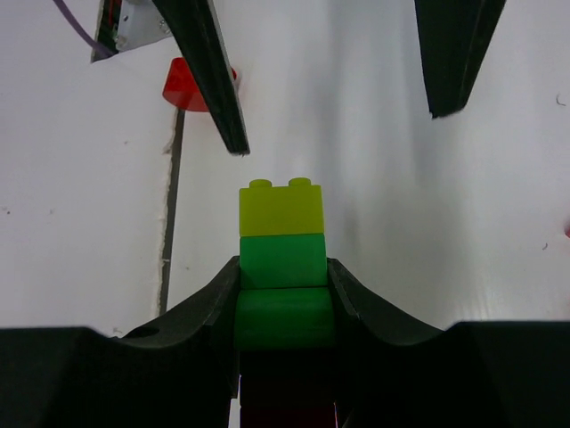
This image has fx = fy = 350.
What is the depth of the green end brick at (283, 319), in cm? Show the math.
Physical span ~ 2.0 cm
Edge pixels: (282, 289), (285, 349)
Span in the image = sqrt((285 - 282)**2 + (349 - 289)**2) = 60 px
Depth = focal length * physical span / span in the image = 350 * 2.0 / 60 = 11.7 cm
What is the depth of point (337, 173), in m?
0.261
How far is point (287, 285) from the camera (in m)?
0.125
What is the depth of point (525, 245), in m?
0.207
